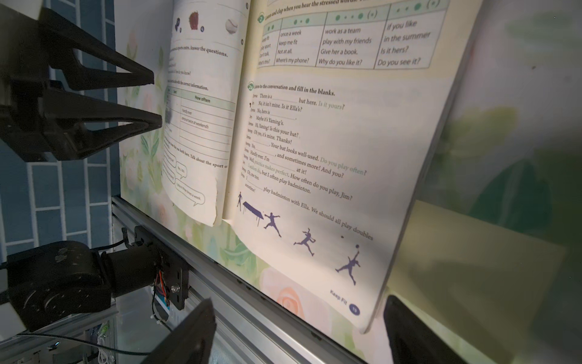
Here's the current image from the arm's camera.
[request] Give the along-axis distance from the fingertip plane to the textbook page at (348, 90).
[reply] 0.080 metres.
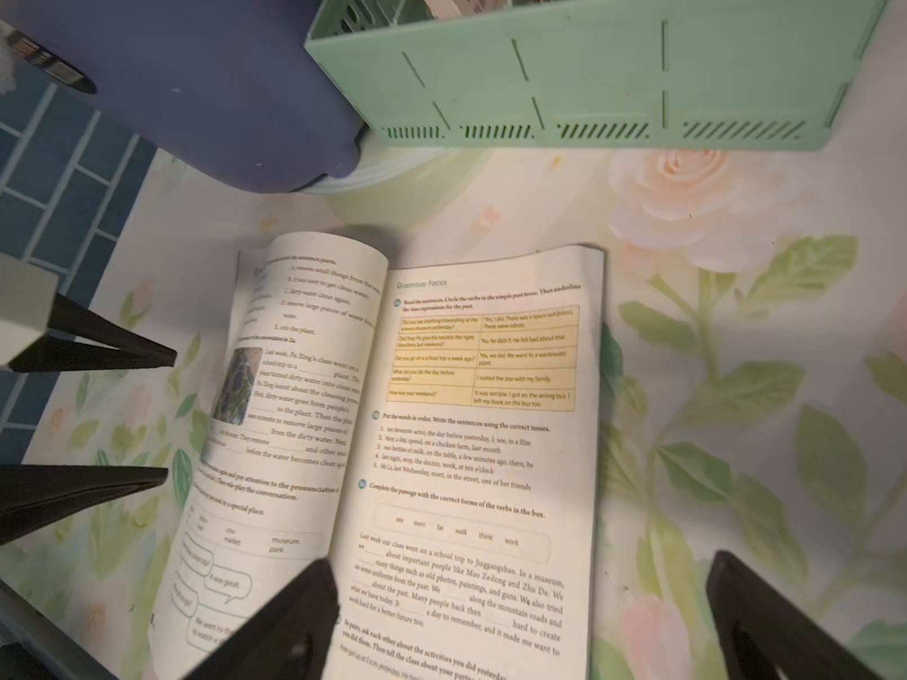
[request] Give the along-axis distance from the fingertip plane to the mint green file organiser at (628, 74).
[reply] 0.188 metres.
